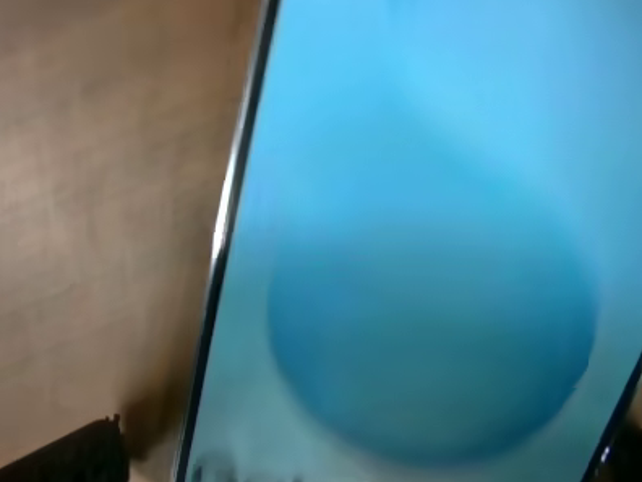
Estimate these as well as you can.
Question: Before grasping the phone at column 501, row 125, does the gripper need to go left?
Options: Yes | No
Answer: No

Question: what is distance of the phone at column 501, row 125 to the camera
Options: 332 mm | 36 mm | 75 mm | 158 mm
Answer: 75 mm

